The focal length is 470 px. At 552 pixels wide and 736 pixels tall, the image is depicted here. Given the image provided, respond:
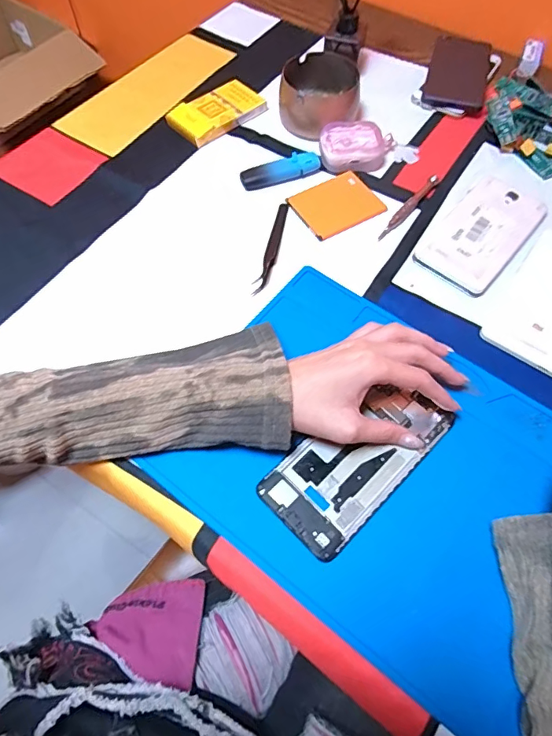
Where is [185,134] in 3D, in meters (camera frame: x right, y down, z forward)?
(-0.097, -0.253, 0.511)

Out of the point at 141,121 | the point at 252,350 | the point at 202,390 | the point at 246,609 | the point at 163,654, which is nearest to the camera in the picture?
the point at 202,390

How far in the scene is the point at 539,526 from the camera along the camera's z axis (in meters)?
0.290

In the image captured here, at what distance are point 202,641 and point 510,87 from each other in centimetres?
68.1

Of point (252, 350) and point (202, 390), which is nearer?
point (202, 390)

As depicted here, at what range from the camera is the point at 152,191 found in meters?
0.482

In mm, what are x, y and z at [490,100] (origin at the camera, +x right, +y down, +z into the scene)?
(242, -302, 534)

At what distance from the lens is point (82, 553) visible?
1059 mm

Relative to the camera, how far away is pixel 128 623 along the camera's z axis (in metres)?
0.454

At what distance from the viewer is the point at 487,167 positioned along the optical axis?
0.505m

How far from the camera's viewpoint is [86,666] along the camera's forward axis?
1.339ft

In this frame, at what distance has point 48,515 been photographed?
1.077 meters

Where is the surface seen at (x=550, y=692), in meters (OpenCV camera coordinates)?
(0.148, 0.174, 0.255)

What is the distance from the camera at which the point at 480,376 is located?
1.249ft

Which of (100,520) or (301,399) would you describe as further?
(100,520)

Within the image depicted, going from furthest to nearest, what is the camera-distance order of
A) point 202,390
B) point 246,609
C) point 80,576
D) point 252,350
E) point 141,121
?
point 80,576
point 141,121
point 246,609
point 252,350
point 202,390

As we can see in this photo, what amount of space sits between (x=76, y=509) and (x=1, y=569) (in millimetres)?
200

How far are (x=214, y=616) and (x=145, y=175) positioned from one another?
451 mm

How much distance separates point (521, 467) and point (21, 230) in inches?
19.29

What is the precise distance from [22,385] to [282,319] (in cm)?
20.7

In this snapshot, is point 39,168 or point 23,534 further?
point 23,534

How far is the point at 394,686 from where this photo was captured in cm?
28.7

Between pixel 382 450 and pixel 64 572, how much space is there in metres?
0.969
